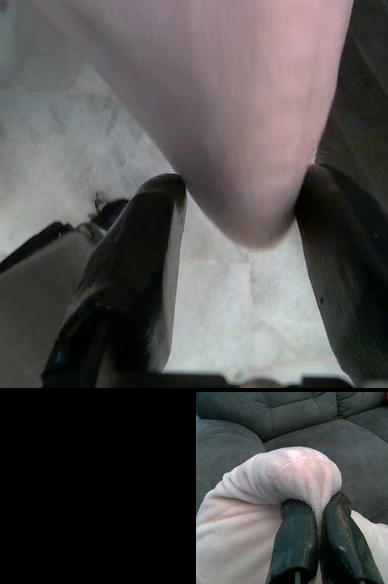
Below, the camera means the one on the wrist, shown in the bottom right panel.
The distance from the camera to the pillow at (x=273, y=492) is 91 millimeters.
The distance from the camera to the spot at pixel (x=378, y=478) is 517 millimeters.
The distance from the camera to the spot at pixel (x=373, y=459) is 554 millimeters.
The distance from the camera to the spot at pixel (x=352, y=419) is 827 millimeters.
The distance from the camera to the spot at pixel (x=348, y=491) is 491 millimeters.
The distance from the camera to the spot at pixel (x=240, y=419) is 671 millimeters.
